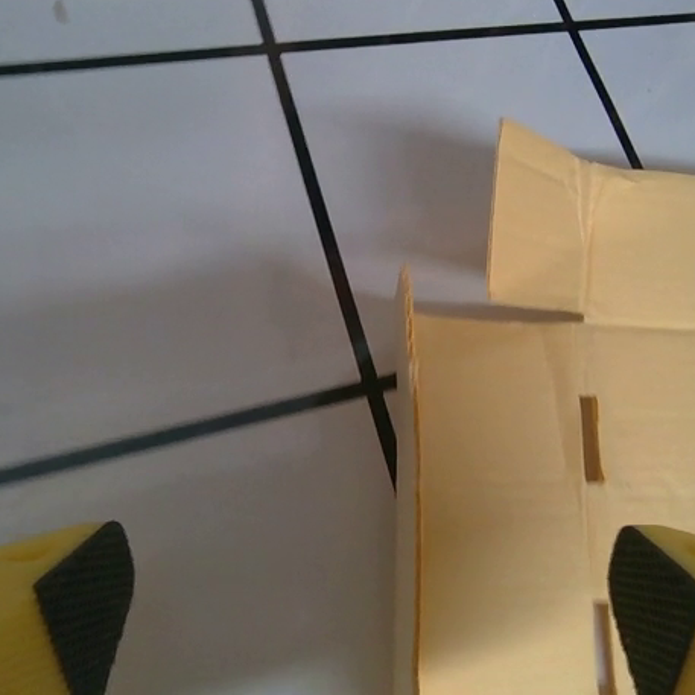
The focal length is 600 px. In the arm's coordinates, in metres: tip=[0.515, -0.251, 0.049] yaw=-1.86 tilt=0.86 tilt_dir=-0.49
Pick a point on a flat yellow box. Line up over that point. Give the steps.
Flat yellow box: pixel (685, 422)
Going straight down, the gripper lands at: (329, 557)
Offset right in the picture ≈ 0.093 m
Offset up in the picture ≈ 0.034 m
Picture right, in the arm's axes = (cos(yaw), sin(yaw)) = (cos(-1.86), sin(-1.86)) = (-0.285, -0.958)
Picture up, in the arm's axes = (-sin(yaw), cos(yaw)) = (0.958, -0.285)
Move = offset right * picture right + offset up * picture up = 0.093 * (-0.285, -0.958) + 0.034 * (0.958, -0.285) = (0.006, -0.099) m
Target = tip + move = (0.515, -0.251) + (0.006, -0.099) = (0.521, -0.350) m
Distance to move = sqrt(0.006^2 + (-0.099)^2) = 0.099 m
Lined up before moving (within 0.02 m)? 0.099 >= 0.02, so no
